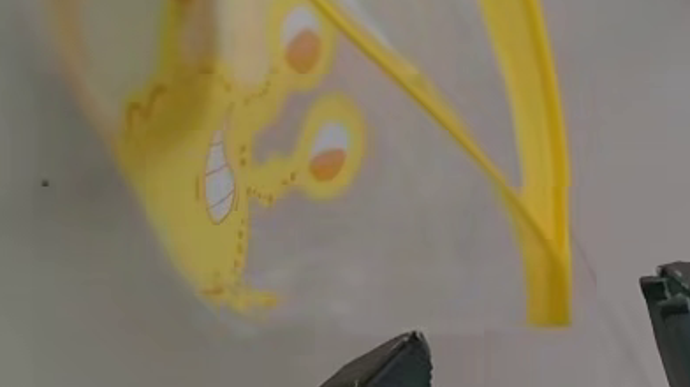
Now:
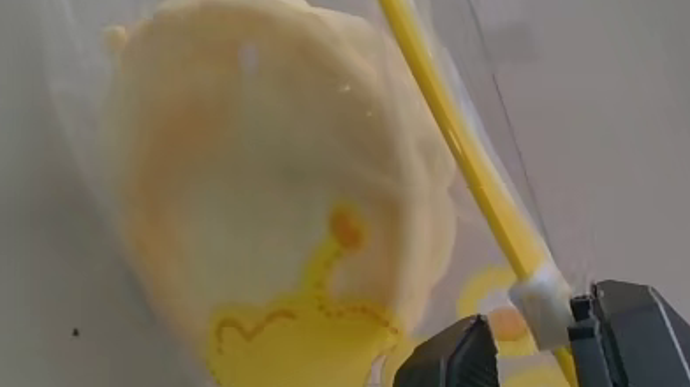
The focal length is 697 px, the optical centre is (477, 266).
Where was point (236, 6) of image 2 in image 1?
out of view
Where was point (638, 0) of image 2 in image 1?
out of view
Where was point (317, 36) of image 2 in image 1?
out of view
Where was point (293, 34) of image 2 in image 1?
out of view
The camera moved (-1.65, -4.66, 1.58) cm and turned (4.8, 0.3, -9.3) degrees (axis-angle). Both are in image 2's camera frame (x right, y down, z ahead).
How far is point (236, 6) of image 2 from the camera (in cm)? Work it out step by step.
In image 1: out of view, so can't triangulate
Depth by eye ≈ 13.1 cm
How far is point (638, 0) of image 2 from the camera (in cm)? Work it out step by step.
In image 1: out of view, so can't triangulate
Depth by eye ≈ 38.6 cm
